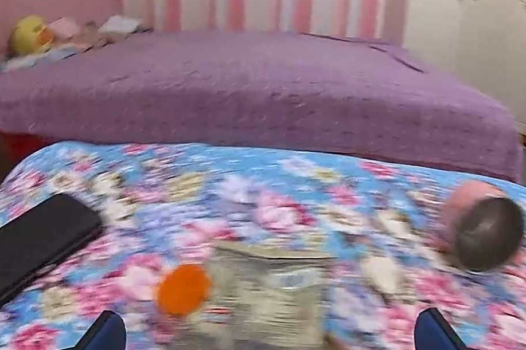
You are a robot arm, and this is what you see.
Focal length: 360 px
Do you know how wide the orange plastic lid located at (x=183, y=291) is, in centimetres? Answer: 4.2
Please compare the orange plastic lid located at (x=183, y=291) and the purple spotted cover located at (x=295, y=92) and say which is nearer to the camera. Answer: orange plastic lid
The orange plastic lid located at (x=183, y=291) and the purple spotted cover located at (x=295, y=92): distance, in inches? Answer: 30.7
